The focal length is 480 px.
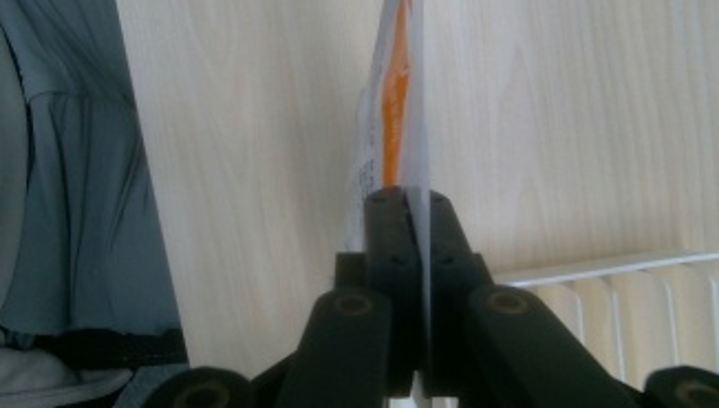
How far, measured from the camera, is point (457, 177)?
0.321 metres

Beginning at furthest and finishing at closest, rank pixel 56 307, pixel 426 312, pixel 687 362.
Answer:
pixel 56 307
pixel 687 362
pixel 426 312

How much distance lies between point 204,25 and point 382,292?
0.947ft

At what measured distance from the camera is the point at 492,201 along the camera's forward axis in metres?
0.322

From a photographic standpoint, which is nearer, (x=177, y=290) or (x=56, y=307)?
(x=177, y=290)

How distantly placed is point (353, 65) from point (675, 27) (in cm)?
21.1

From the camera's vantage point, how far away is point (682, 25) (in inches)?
12.12

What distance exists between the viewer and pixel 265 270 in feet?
1.084

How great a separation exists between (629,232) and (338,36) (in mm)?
237

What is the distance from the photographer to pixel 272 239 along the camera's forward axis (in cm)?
32.8

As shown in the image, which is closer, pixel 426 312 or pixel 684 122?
pixel 426 312

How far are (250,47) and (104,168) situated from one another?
0.571ft

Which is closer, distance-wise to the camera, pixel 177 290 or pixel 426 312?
pixel 426 312

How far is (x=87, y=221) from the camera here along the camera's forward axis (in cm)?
39.1

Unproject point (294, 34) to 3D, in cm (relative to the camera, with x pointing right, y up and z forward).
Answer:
(-4.3, 11.2, 31.4)

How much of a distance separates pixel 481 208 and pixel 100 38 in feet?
1.086

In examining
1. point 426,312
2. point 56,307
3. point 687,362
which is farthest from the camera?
point 56,307

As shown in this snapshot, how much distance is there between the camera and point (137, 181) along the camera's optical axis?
0.402 metres

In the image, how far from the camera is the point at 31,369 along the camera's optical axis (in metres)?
0.417

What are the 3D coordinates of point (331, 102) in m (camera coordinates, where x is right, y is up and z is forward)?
(-0.018, 0.068, 0.318)

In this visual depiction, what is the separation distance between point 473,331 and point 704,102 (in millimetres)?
336

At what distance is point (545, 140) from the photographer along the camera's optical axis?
317 millimetres

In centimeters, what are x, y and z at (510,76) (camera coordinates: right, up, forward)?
(9.9, 8.4, 31.3)
